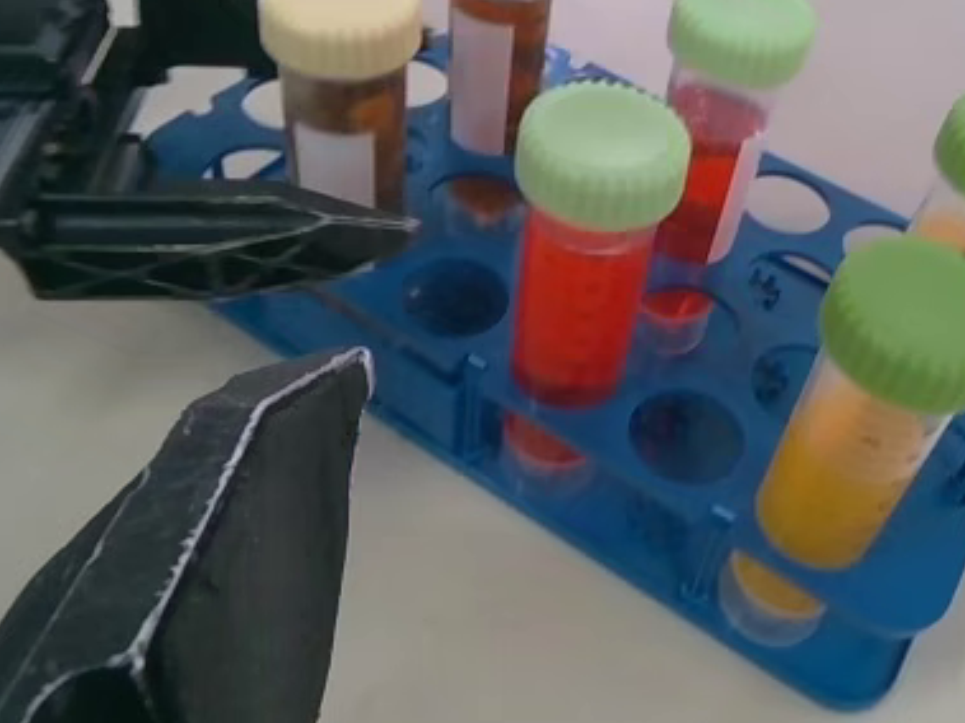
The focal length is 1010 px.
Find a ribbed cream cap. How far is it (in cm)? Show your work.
Position in the image: (339, 16)
Endpoints: (260, 16), (421, 16)
Span in the image = 421 - 260 = 161 px
Actual span ~ 3.4 cm
Distance from the camera = focal length * actual span / span in the image = 1010 * 3.4 / 161 = 21.3 cm
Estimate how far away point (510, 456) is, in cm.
25.1
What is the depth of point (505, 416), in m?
0.24
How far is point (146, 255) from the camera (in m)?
0.21
